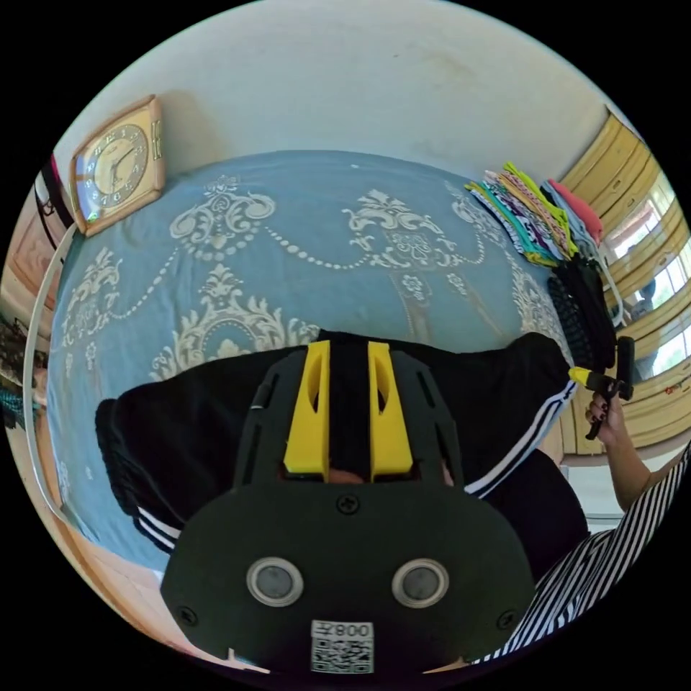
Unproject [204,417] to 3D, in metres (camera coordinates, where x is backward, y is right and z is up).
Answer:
(-0.262, -0.228, -0.101)

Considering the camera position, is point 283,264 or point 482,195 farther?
point 482,195

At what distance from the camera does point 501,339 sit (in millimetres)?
462

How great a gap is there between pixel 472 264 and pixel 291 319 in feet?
1.85

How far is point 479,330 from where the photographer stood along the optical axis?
1.490ft

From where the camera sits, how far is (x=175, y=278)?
336 millimetres

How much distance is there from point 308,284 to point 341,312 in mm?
91

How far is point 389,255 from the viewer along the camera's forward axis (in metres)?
0.47

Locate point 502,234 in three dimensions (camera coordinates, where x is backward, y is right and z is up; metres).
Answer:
(-0.672, 0.705, 0.543)

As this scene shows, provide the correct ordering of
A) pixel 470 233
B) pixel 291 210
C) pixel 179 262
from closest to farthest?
pixel 179 262 < pixel 291 210 < pixel 470 233

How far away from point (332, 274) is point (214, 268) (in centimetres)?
26.3

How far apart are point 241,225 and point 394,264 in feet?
1.31

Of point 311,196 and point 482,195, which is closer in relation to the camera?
point 311,196

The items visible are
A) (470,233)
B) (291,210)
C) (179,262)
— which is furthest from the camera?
(470,233)

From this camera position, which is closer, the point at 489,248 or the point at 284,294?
the point at 284,294

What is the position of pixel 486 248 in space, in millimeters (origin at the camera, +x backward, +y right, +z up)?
(-586, 505, 383)

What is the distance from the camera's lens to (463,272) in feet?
1.67

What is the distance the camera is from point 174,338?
306 mm

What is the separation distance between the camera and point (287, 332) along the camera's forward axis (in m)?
0.36

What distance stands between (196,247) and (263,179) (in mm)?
330

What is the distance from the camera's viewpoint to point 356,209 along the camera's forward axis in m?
0.49

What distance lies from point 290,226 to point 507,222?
37.64 inches

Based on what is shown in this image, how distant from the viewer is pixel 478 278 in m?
0.52
